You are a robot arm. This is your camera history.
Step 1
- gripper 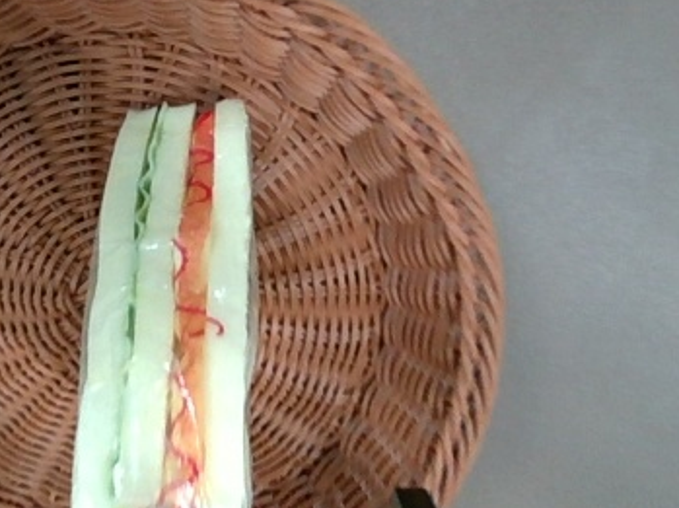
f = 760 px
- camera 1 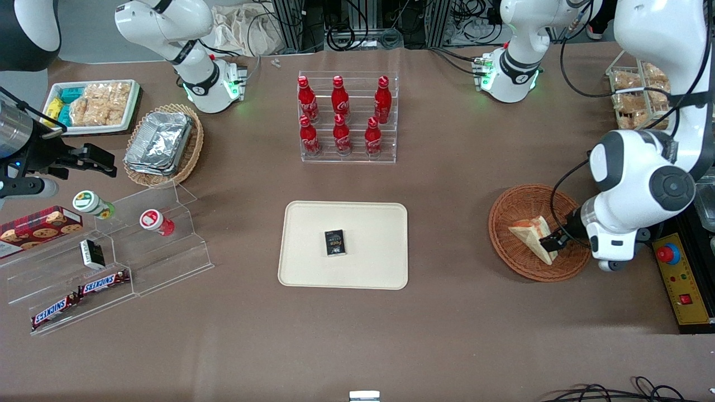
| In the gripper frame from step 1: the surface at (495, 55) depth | 31 centimeters |
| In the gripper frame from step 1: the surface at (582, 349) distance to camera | 34 centimeters |
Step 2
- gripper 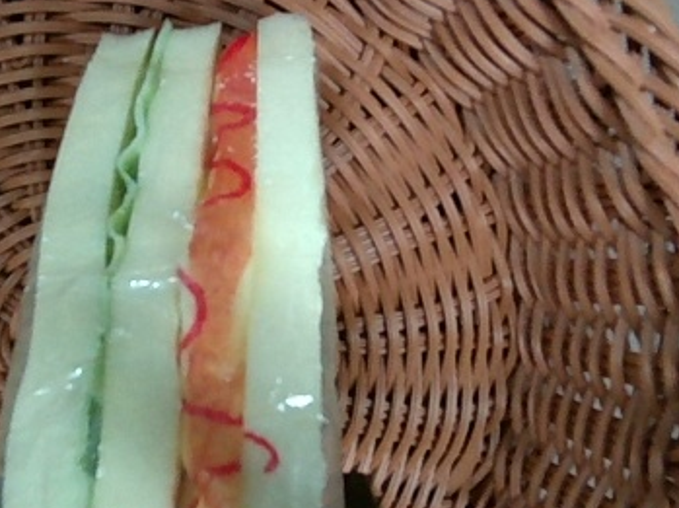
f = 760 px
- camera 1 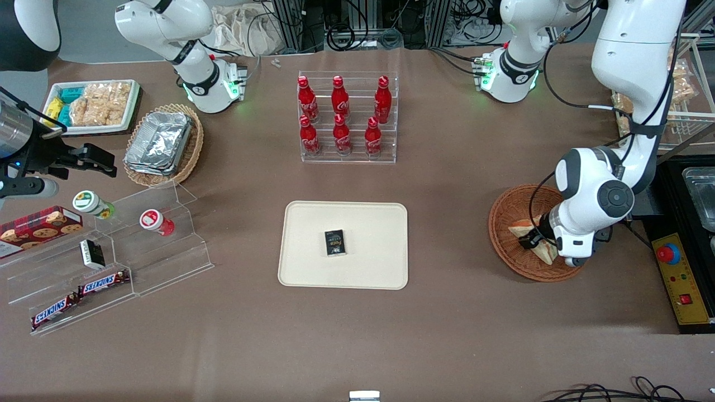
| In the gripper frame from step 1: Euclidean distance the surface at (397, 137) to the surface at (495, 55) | 7 centimeters |
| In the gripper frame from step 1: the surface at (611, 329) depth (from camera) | 34 centimeters |
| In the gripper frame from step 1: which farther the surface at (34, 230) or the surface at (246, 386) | The surface at (34, 230) |
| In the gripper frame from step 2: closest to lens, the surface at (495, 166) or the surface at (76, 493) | The surface at (76, 493) |
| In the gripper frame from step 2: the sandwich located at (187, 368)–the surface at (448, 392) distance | 11 centimeters |
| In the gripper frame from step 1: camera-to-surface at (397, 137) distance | 26 centimeters |
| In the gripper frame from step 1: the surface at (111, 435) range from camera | 23 centimeters |
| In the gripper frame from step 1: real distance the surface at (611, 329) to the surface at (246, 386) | 17 centimeters |
